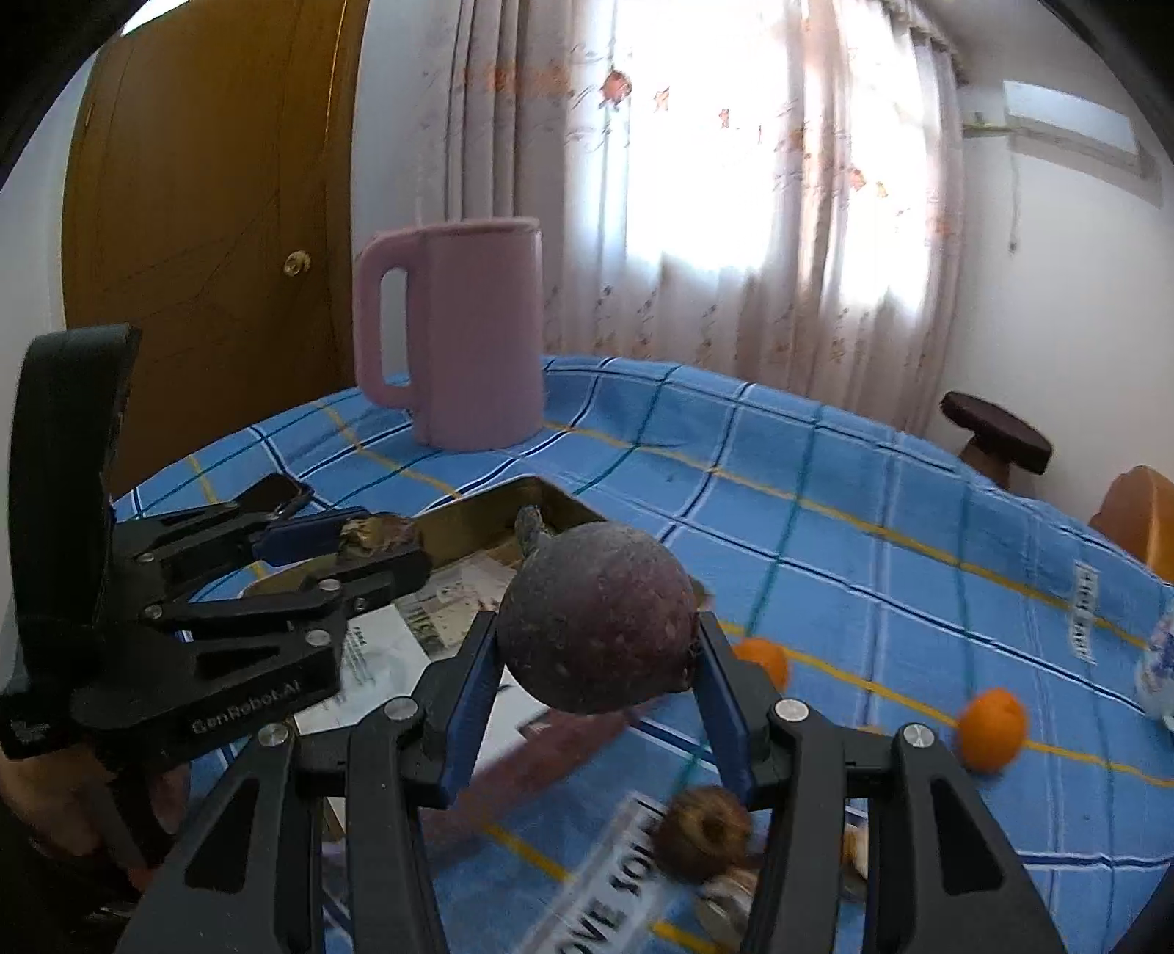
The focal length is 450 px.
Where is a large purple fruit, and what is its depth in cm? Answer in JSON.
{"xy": [596, 614], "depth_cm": 9.3}
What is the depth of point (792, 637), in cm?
23.3
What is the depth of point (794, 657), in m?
0.221
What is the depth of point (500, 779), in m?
0.134
